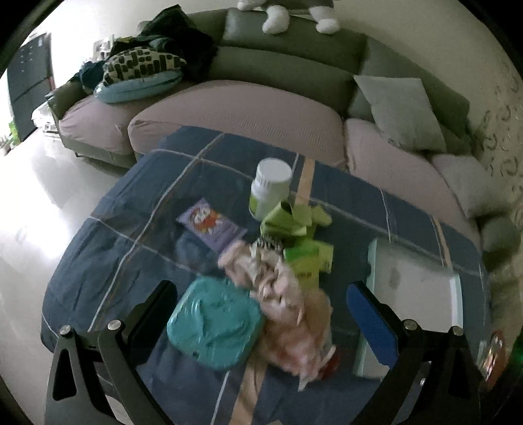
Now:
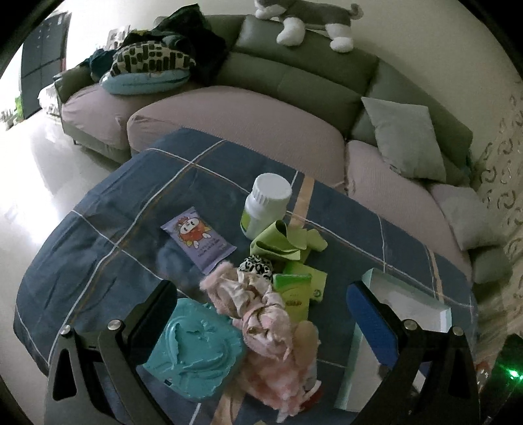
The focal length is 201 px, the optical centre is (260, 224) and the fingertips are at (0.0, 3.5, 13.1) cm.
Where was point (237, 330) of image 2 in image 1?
[254, 301]
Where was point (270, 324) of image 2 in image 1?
[283, 290]
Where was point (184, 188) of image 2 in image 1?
[193, 182]
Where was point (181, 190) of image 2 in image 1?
[191, 184]
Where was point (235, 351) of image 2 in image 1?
[254, 320]
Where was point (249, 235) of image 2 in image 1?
[257, 217]
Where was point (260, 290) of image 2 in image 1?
[271, 263]
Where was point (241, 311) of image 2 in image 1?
[256, 282]
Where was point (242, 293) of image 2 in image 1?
[256, 266]
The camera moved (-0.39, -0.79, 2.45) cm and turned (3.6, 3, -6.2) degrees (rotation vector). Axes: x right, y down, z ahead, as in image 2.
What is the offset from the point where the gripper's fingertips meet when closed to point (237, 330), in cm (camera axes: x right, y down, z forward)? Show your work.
Same point in image 1: (254, 301)
Lens distortion: too large to triangulate
Depth ≈ 15.4 cm
Right of the camera ≈ -2.0 cm
Down from the camera ≈ 9.1 cm
From the fingertips = (right, down, depth) − fingertips = (-2.0, 9.1, 15.4) − (0.0, 3.5, 13.1) = (-2.0, 5.6, 2.3) cm
Is that point where the fingertips would close? no
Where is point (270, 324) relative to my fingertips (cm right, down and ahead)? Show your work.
Same point in image 1: (283, 290)
Lens distortion: too large to triangulate
Depth ≈ 14.7 cm
Right of the camera ≈ 0.8 cm
Down from the camera ≈ 8.1 cm
From the fingertips = (right, down, depth) − fingertips = (0.8, 8.1, 14.7) − (0.0, 3.5, 13.1) = (0.8, 4.6, 1.6) cm
Is that point where the fingertips would close? no
